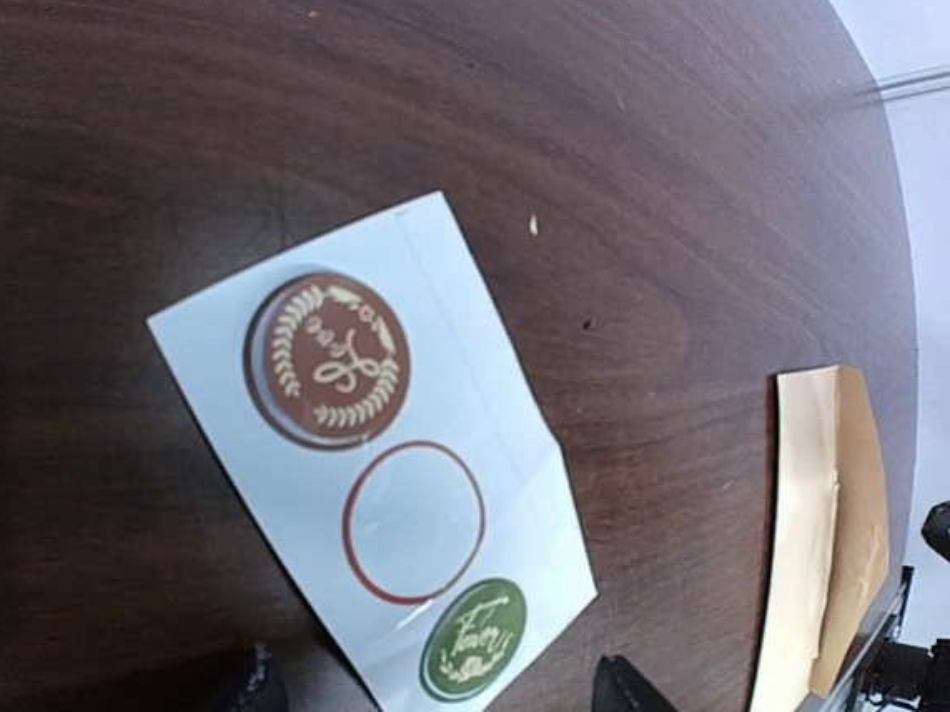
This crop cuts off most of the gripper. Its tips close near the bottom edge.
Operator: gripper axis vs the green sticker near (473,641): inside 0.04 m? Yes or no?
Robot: yes
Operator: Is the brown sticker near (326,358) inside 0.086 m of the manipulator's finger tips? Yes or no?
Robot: yes
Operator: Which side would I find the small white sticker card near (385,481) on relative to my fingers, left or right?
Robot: left
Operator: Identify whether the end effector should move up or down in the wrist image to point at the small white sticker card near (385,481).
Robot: up
